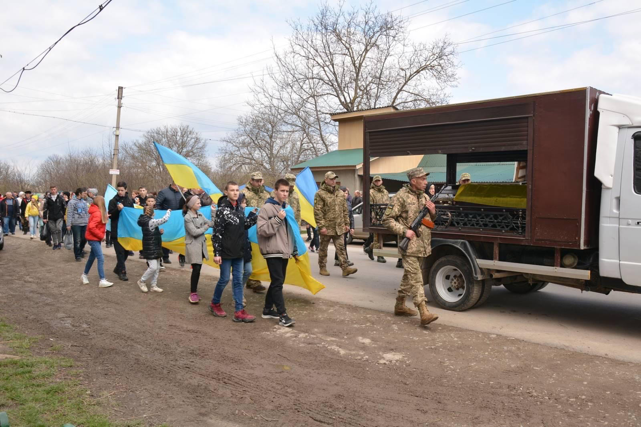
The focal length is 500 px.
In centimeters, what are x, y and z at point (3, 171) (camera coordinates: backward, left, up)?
(-5572, 3532, 468)

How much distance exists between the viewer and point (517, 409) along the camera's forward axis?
4.12 metres

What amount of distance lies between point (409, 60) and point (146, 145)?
28.3m

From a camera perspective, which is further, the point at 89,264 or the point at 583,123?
the point at 89,264

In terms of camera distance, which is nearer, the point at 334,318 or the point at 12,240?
the point at 334,318

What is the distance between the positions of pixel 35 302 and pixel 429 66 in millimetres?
34095

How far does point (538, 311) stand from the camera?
7617mm

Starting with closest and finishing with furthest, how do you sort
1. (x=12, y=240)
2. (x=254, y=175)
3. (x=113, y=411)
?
(x=113, y=411) < (x=254, y=175) < (x=12, y=240)

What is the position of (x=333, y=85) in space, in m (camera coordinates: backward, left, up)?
(-38.25, -0.96, 9.83)

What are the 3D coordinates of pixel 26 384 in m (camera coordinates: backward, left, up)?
(-4.47, 2.63, -1.53)

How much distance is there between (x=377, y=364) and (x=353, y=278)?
17.1ft

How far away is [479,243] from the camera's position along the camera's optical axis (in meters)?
7.38

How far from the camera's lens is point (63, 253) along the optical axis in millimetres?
14750

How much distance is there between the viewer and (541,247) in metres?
6.91

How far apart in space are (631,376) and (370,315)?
129 inches

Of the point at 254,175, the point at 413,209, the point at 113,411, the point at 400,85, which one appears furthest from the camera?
the point at 400,85

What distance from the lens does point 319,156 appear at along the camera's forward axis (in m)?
32.8

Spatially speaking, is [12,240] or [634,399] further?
[12,240]

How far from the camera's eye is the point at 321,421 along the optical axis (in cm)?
392

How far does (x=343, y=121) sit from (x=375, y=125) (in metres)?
22.2

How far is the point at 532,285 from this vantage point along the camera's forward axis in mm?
8547

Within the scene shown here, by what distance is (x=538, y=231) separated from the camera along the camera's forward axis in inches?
258

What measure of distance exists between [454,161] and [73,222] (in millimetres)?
9624
